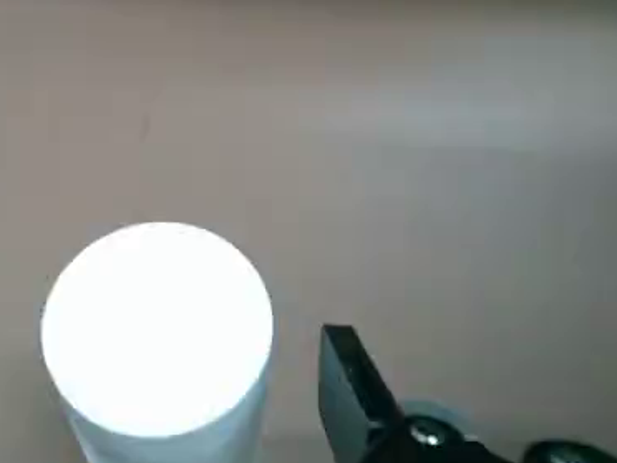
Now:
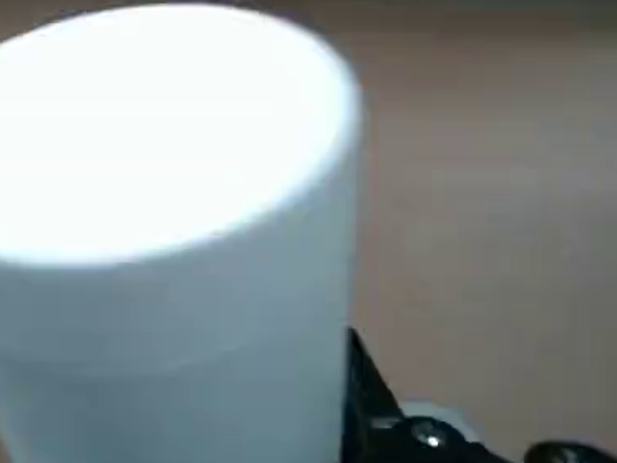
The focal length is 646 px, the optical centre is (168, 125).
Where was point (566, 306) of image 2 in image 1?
[422, 270]
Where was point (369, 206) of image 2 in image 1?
[289, 186]
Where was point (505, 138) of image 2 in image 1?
[400, 119]
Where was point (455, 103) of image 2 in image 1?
[365, 83]
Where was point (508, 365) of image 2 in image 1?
[377, 318]
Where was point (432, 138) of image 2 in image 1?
[343, 119]
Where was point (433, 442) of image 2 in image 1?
on the gripper
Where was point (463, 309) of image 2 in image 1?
[351, 274]
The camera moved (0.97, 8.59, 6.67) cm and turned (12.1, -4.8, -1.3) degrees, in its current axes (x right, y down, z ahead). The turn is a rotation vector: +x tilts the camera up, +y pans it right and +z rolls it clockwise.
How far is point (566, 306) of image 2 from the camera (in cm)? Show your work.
In image 1: (422, 270)
Lens distortion: small
Without the rotation = (422, 270) rotated by (-12.1, 4.8, 1.3) degrees = (504, 439)
Shift in y = 439 − 306 = 133 px
Pixels from centre = 439 − 125 = 314 px
Depth = (focal length × move down − pixels from centre × move ahead) ÷ shift = (646 × 8.59 − 314 × 6.67) ÷ 133 = (5549.14 − 2094.38) ÷ 133 = 3454.76 ÷ 133 = 26.0 cm
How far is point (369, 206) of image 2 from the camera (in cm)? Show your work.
In image 1: (289, 186)
Lens distortion: small
Without the rotation = (289, 186) rotated by (-12.1, 4.8, 1.3) degrees = (350, 335)
Shift in y = 335 − 206 = 129 px
Pixels from centre = 335 − 125 = 210 px
Depth = (focal length × move down − pixels from centre × move ahead) ÷ shift = (646 × 8.59 − 210 × 6.67) ÷ 129 = (5549.14 − 1400.7) ÷ 129 = 4148.44 ÷ 129 = 32.2 cm
